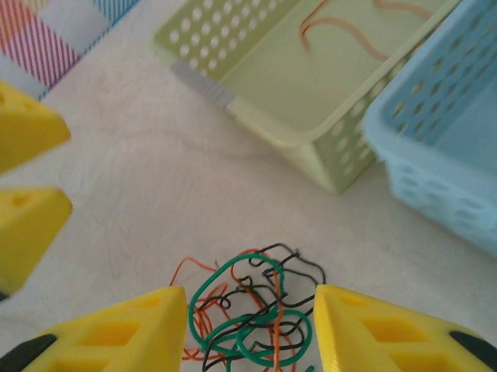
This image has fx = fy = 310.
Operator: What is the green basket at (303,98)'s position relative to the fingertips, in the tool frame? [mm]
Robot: right 49 / up 24 / forward 207
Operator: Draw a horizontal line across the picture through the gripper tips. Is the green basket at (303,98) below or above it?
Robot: above
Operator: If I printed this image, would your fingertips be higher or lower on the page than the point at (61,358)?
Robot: higher
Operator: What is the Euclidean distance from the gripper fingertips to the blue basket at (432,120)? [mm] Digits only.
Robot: 157
